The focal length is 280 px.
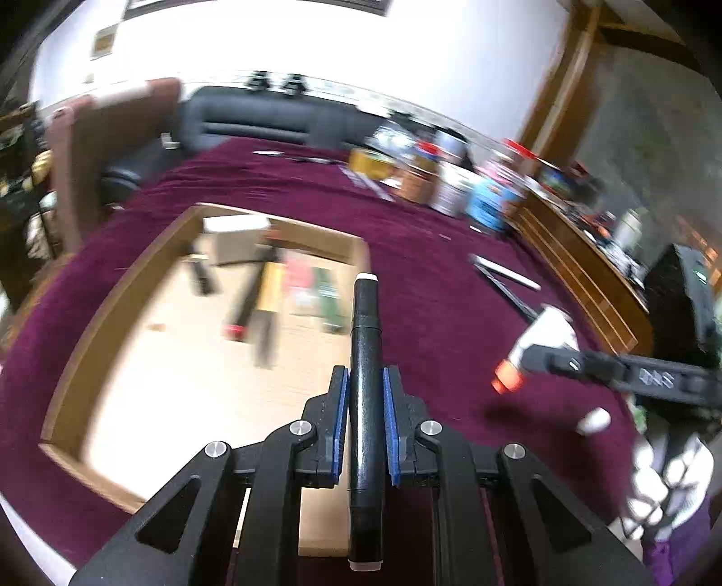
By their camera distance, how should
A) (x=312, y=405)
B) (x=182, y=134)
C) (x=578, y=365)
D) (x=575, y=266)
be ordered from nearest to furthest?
(x=312, y=405) → (x=578, y=365) → (x=575, y=266) → (x=182, y=134)

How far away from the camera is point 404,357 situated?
25.7 centimetres

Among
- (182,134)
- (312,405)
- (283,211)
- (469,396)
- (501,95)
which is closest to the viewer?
(312,405)

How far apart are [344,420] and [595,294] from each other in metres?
1.195

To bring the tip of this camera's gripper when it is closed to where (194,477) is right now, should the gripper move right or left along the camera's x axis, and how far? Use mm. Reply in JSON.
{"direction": "left", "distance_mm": 42}

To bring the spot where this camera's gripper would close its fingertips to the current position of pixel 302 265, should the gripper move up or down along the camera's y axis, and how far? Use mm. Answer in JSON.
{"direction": "up", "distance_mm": 77}

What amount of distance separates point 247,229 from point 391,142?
1.325 metres

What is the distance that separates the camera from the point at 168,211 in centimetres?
29.6

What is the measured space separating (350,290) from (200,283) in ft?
0.490

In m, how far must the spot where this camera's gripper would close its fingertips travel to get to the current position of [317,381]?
0.090

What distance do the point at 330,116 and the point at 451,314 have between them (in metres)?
1.388

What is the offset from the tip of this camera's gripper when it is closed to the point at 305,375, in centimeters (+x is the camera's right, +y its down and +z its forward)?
(-4.4, 2.0, 7.9)

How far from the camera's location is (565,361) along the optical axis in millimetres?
136

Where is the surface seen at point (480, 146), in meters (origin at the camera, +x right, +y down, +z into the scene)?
(0.823, -1.104, 1.574)

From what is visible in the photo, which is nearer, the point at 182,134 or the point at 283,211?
the point at 283,211

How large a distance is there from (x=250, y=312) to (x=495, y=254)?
1.572ft

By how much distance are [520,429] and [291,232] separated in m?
0.326

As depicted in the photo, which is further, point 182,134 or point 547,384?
point 182,134

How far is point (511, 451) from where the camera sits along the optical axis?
0.063 meters

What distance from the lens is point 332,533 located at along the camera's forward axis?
129 mm

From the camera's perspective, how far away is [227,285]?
0.245m

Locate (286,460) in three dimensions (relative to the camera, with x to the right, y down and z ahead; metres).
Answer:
(-0.020, 0.041, 0.063)

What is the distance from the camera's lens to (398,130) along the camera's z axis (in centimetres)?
128.8

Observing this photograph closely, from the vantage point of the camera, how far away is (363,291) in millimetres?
144

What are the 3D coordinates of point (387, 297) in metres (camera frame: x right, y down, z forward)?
(0.029, -0.008, 0.314)

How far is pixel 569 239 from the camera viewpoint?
966 millimetres

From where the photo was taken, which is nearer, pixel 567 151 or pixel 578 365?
pixel 578 365
